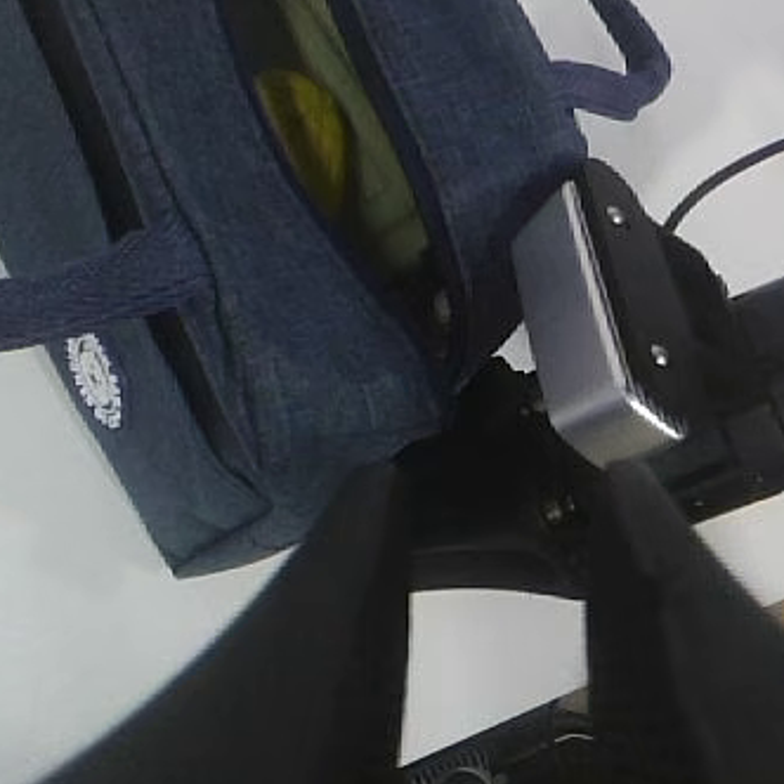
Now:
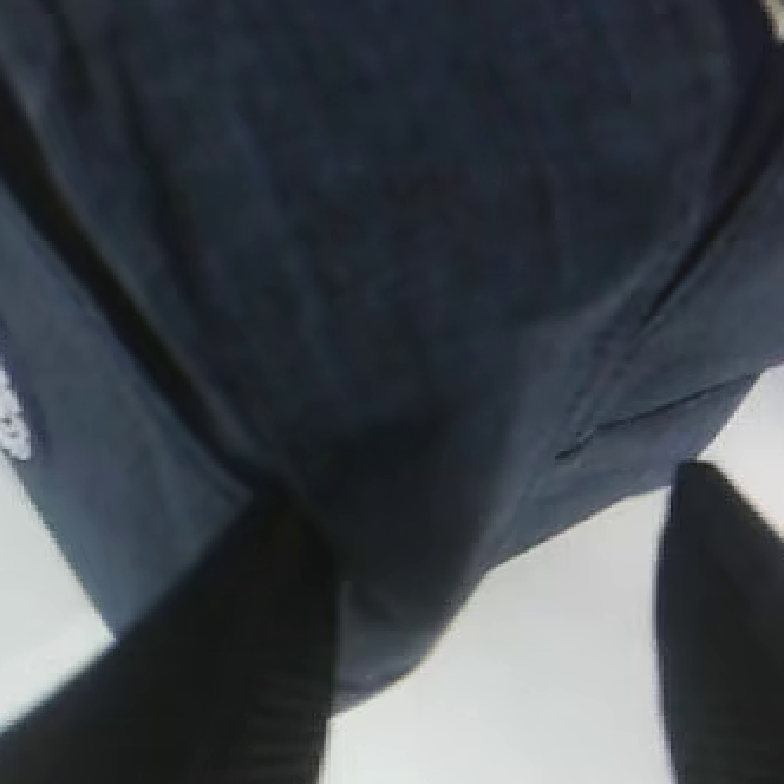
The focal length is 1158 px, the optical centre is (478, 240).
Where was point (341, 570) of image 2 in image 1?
on the gripper
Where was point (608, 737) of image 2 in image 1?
hidden
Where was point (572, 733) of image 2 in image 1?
hidden
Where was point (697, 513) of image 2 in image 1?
on the gripper
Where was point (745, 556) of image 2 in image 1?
on the gripper
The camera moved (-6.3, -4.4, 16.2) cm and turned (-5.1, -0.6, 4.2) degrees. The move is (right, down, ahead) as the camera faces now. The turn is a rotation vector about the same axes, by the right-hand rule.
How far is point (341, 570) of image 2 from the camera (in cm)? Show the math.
In image 1: it moves with the camera, so can't triangulate
Depth ≈ 11.2 cm
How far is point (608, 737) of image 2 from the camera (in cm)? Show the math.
In image 1: hidden, so can't triangulate
Depth ≈ 28.3 cm
